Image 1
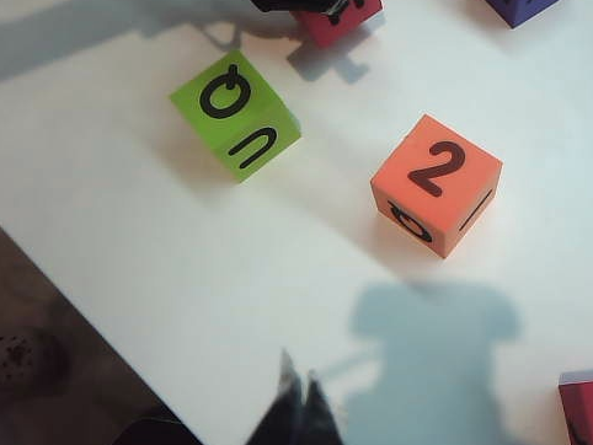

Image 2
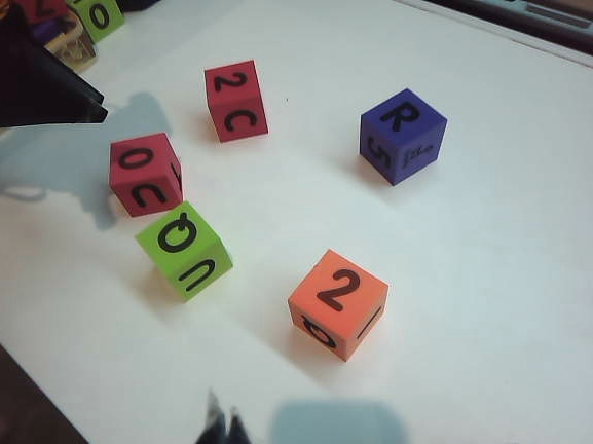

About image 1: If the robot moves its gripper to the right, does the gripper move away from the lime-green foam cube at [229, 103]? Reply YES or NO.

YES.

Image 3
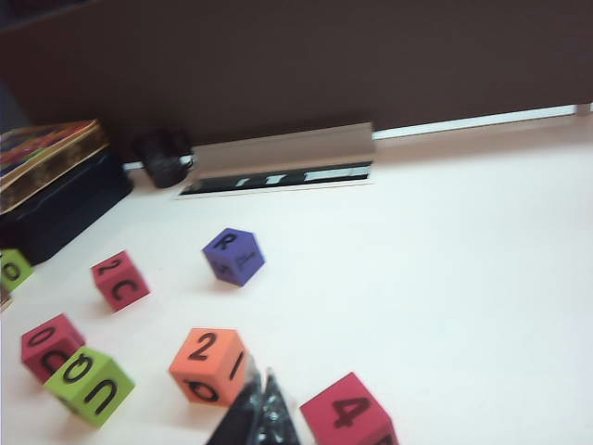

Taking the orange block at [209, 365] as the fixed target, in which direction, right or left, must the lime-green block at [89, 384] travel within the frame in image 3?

right

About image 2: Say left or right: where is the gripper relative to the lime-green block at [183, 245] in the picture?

right

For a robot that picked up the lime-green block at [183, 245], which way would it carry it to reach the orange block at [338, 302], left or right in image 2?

right

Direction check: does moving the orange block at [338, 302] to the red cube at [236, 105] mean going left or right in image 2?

left

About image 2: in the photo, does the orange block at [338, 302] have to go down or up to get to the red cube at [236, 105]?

up

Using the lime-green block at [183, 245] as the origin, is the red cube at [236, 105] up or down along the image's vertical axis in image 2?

up

